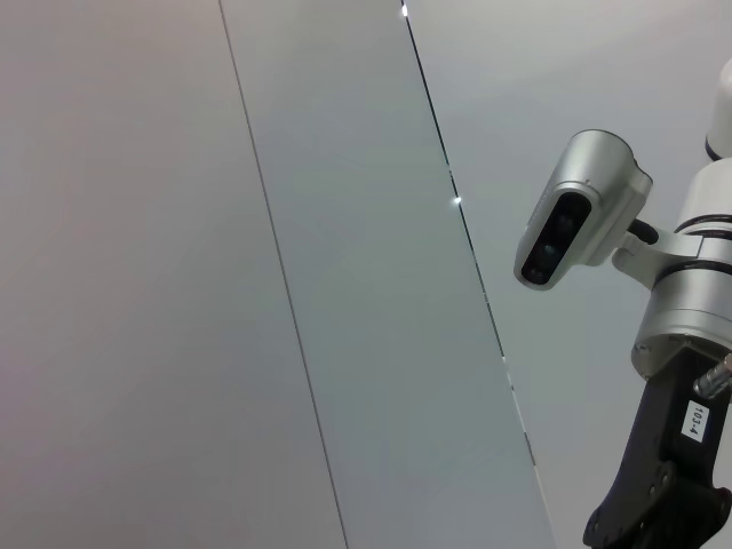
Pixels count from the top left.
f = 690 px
Question: Can you tell how far the surface at (70, 435) is from the camera? Tell me briefly.
Answer: Approximately 455mm.

Question: In this photo, does the surface at (591, 63) lie less than 1900mm from the point the shot was taken from?
Answer: Yes

Question: How far are the surface at (52, 93) and the surface at (70, 435) from each other? Tell me briefly.
Answer: About 249mm, straight-line.

Question: how far away is the surface at (450, 413) from the camera in this shot
Answer in a sentence.
Answer: Its depth is about 797mm.

Question: Estimate the true distance between the surface at (658, 77) and the surface at (450, 413). Tell me briefly.
Answer: roughly 440mm

Question: Checking: how far is the surface at (658, 77) from my camera right now? Tell me briefly.
Answer: Looks like 776mm.

Question: Find the distance between the surface at (42, 388) and the camera. Tell me briefly.
Answer: Roughly 450mm.

Question: Say the depth of the surface at (549, 100). Tell me briefly.
Answer: Roughly 840mm from the viewpoint.

